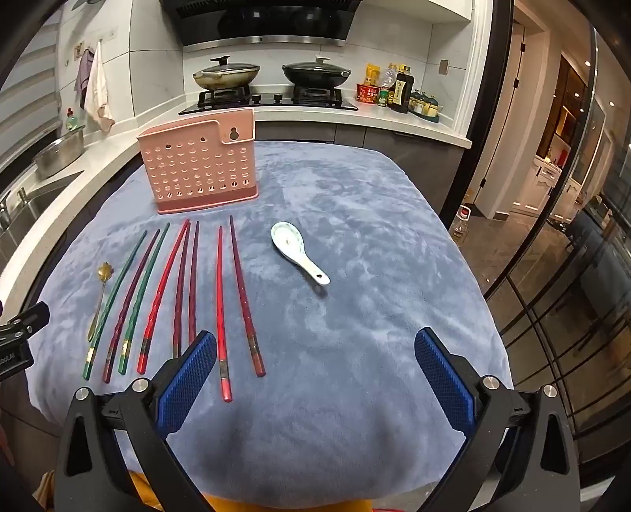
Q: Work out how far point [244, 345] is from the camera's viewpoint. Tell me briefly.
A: 8.5in, roughly.
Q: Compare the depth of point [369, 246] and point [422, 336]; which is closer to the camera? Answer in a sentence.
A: The closer one is point [422, 336].
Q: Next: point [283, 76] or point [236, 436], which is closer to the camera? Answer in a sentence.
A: Point [236, 436] is closer to the camera.
